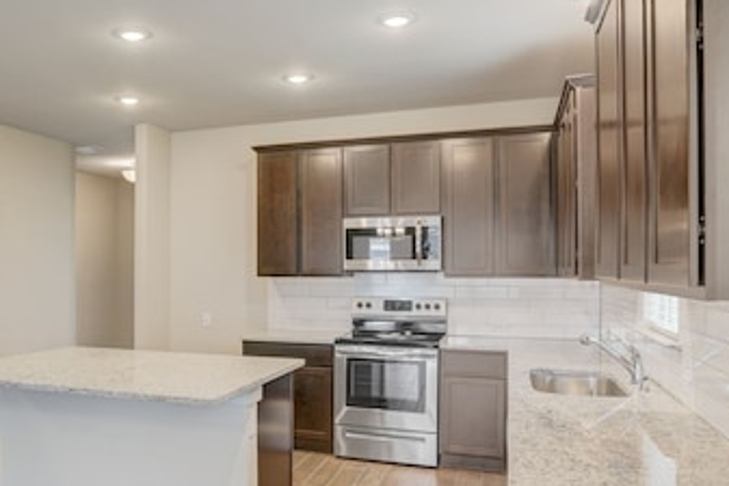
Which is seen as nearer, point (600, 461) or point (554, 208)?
point (600, 461)

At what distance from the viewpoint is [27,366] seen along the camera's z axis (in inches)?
124

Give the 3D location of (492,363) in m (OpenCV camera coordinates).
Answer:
(0.82, 0.83, 4.59)

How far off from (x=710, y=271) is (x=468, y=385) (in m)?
3.40

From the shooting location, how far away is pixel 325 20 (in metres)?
3.34

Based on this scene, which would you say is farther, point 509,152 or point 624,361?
point 509,152

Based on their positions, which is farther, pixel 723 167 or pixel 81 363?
pixel 81 363

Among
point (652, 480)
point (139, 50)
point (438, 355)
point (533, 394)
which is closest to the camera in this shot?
point (652, 480)

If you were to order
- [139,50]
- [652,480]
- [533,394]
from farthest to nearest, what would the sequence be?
[139,50] → [533,394] → [652,480]

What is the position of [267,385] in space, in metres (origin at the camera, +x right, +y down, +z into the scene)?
(-0.52, 0.75, 3.32)

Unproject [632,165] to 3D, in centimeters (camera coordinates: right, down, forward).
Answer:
(69, -20, 191)

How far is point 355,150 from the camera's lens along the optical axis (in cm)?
514

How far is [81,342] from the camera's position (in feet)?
26.2

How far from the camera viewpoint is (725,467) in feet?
6.26

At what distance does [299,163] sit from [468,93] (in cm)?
135

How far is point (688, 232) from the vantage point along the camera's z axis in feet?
4.70

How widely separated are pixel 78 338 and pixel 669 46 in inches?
313

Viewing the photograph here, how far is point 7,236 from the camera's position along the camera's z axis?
5.22m

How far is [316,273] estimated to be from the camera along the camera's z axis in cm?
516

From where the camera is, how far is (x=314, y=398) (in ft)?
16.0

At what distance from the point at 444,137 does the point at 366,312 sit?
58.1 inches

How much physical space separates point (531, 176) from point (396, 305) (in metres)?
1.36

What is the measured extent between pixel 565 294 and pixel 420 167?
1.41 m
